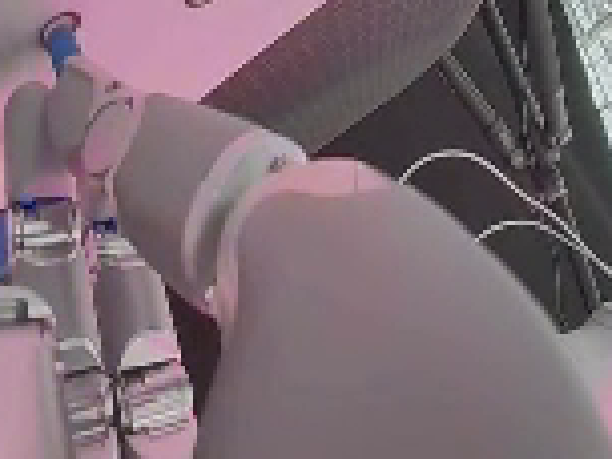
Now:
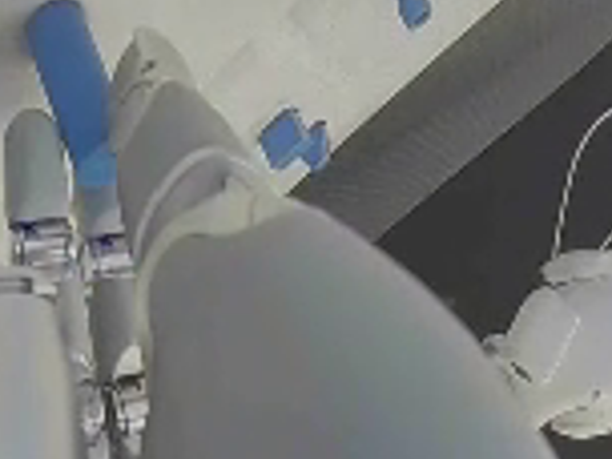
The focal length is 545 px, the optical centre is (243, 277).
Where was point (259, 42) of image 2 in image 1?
out of view
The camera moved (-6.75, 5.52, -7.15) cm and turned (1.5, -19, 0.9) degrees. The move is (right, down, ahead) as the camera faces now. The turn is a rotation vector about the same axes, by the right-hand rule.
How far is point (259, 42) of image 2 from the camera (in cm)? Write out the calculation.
In image 1: out of view, so can't triangulate
Depth by eye: about 21.1 cm
